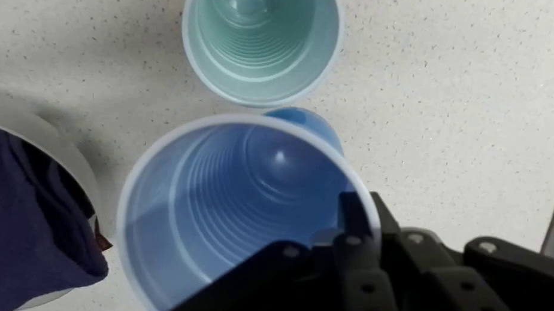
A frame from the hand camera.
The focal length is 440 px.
1. Which is nearer to the camera, would you say: the surface at (493,234) or the surface at (121,173)? Answer in a sentence.
Of the surface at (493,234) and the surface at (121,173), the camera is closer to the surface at (121,173).
2. Which is nearer to the camera, would you say: the surface at (357,73) or the surface at (404,223)? Answer in a sentence.
Of the surface at (357,73) and the surface at (404,223), the camera is closer to the surface at (357,73).
3. Which is nearer to the camera, would you say: the surface at (98,225) or the surface at (110,258)? Answer in a sentence.
Of the surface at (98,225) and the surface at (110,258), the camera is closer to the surface at (98,225).
4. How far is the surface at (493,234) located from the surface at (121,173)? Roughly is fine. Answer in a sentence.
The real-world distance between the surface at (493,234) and the surface at (121,173) is approximately 439 millimeters.
5. Checking: how far is the surface at (450,191) from my camera right now? Roughly is fine. Answer in a sentence.
The camera sees the surface at (450,191) at a depth of 493 millimeters.
